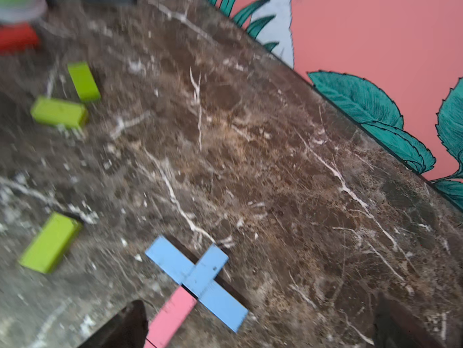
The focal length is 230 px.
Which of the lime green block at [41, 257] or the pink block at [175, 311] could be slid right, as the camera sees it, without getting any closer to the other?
the pink block
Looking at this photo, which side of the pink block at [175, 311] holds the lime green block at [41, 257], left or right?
left
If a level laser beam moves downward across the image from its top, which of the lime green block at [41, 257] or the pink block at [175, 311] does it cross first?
the lime green block
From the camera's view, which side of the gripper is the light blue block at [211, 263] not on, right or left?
right
